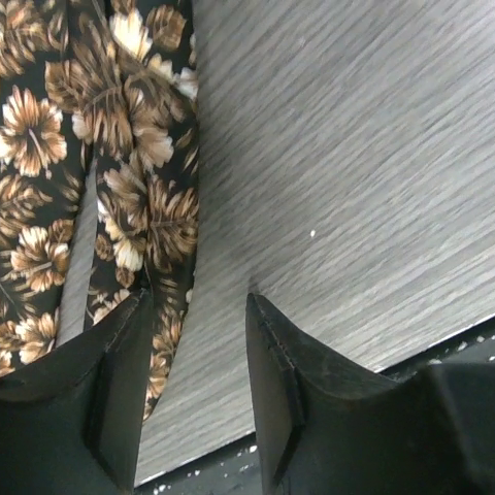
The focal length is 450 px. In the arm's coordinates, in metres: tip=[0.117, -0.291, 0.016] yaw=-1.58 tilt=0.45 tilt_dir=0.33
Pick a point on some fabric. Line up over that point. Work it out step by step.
Fabric: at (58, 77)
Where the gripper would land: (200, 295)
Offset right in the picture: about -0.038 m
Offset up in the picture: about 0.071 m
Picture right, in the arm's axes = (cos(yaw), sin(yaw)) = (cos(-1.58), sin(-1.58)) = (-0.009, -1.000)
Picture up, in the arm's axes = (-sin(yaw), cos(yaw)) = (1.000, -0.009)
Move = offset right * picture right + offset up * picture up = -0.038 * (-0.009, -1.000) + 0.071 * (1.000, -0.009) = (0.071, 0.037) m
Target = tip + move = (0.117, -0.291) + (0.071, 0.037) = (0.188, -0.254) m
Distance to move = sqrt(0.071^2 + 0.037^2) = 0.080 m
Already lined up (within 0.02 m)? 0.080 >= 0.02, so no
